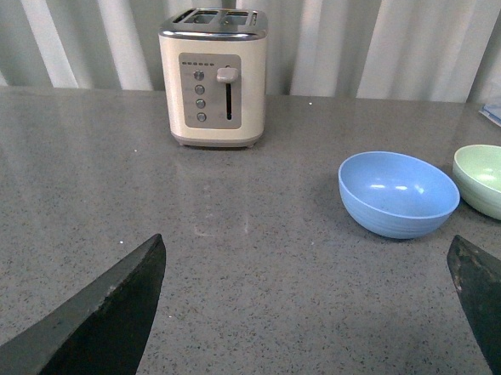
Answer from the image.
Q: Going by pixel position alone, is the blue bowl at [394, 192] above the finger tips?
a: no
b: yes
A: b
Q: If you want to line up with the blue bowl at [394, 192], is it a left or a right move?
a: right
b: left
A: a
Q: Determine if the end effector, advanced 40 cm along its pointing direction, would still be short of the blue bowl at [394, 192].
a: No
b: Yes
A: a
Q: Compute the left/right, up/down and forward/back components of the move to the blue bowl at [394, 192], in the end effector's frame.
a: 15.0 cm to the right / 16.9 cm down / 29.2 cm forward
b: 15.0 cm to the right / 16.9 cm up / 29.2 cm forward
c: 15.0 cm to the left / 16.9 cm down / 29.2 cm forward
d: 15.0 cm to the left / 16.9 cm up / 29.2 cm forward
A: a
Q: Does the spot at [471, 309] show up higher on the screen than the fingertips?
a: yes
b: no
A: b
